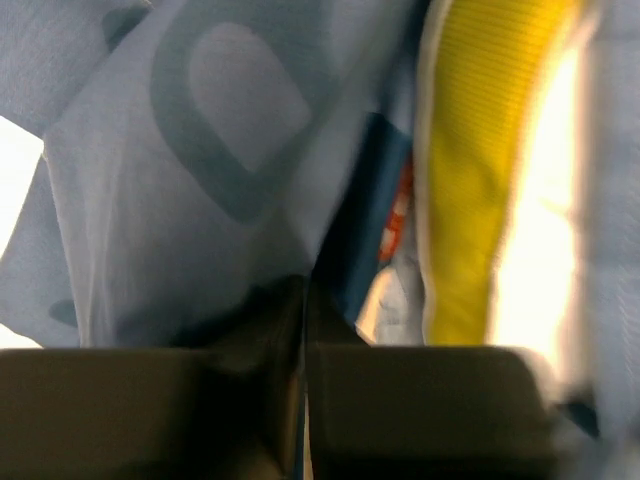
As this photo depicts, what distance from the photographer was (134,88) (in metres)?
0.114

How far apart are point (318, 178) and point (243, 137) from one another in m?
0.034

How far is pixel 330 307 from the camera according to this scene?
11.1 centimetres

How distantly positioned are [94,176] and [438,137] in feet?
0.376

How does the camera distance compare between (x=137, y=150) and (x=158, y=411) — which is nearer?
(x=158, y=411)

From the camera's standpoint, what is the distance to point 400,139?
14.9 cm

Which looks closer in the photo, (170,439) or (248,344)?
(170,439)

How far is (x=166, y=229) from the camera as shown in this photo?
0.382ft

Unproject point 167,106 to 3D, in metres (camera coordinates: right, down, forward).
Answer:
(-0.044, -0.039, 0.113)

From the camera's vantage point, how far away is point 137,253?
114 millimetres

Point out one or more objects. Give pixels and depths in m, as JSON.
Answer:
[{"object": "pillow", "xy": [470, 180], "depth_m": 0.142}]

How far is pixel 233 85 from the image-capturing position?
0.117 m

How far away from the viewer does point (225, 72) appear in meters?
0.116

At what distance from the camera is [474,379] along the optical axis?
0.106ft

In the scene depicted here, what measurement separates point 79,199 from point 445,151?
0.123 metres

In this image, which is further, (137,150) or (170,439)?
(137,150)

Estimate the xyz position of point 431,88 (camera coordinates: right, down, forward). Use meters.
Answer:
(0.039, -0.052, 0.135)

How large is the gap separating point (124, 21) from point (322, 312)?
0.101 meters
